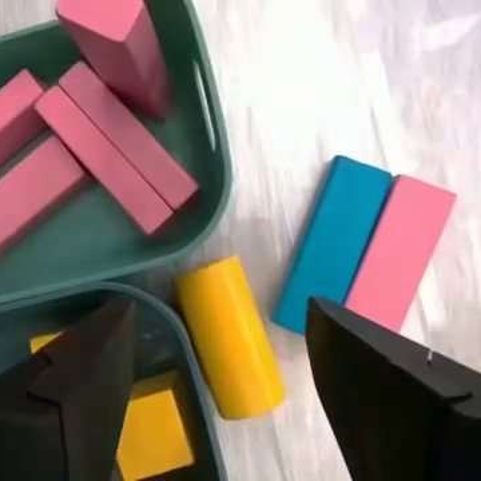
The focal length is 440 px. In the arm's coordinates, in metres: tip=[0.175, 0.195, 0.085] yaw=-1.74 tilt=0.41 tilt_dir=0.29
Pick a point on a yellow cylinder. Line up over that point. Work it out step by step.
Yellow cylinder: pixel (215, 294)
Where the gripper would land: (246, 287)
Error right in the image ≈ -0.012 m
Error up in the image ≈ -0.002 m
Image right, in the arm's axes = (cos(yaw), sin(yaw)) = (cos(-1.74), sin(-1.74)) = (-0.168, -0.986)
Image up, in the arm's axes = (-sin(yaw), cos(yaw)) = (0.986, -0.168)
Move = error right · image right + error up · image up = -0.012 · (-0.168, -0.986) + (-0.002) · (0.986, -0.168) = (0.000, 0.012) m
Goal = tip + move = (0.175, 0.195) + (0.000, 0.012) = (0.175, 0.207) m
Distance to move = √(0.000² + 0.012²) = 0.012 m
Lined up before moving (within 0.02 m)? 0.012 < 0.02, so yes
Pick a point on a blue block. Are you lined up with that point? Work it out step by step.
Blue block: pixel (345, 213)
Where the gripper would land: (246, 287)
Error right in the image ≈ 0.039 m
Error up in the image ≈ 0.030 m
Image right, in the arm's axes = (cos(yaw), sin(yaw)) = (cos(-1.74), sin(-1.74)) = (-0.168, -0.986)
Image up, in the arm's axes = (-sin(yaw), cos(yaw)) = (0.986, -0.168)
Move = error right · image right + error up · image up = 0.039 · (-0.168, -0.986) + 0.030 · (0.986, -0.168) = (0.023, -0.043) m
Goal = tip + move = (0.175, 0.195) + (0.023, -0.043) = (0.198, 0.152) m
Distance to move = √(0.023² + (-0.043)²) = 0.049 m
Lined up (within 0.02 m)? 0.049 ≥ 0.02, so no
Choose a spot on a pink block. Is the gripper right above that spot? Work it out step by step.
Pink block: pixel (4, 124)
Where the gripper would land: (246, 287)
Error right in the image ≈ -0.101 m
Error up in the image ≈ 0.068 m
Image right, in the arm's axes = (cos(yaw), sin(yaw)) = (cos(-1.74), sin(-1.74)) = (-0.168, -0.986)
Image up, in the arm's axes = (-sin(yaw), cos(yaw)) = (0.986, -0.168)
Move = error right · image right + error up · image up = -0.101 · (-0.168, -0.986) + 0.068 · (0.986, -0.168) = (0.084, 0.088) m
Goal = tip + move = (0.175, 0.195) + (0.084, 0.088) = (0.259, 0.283) m
Distance to move = √(0.084² + 0.088²) = 0.122 m
Lined up (within 0.02 m)? 0.122 ≥ 0.02, so no
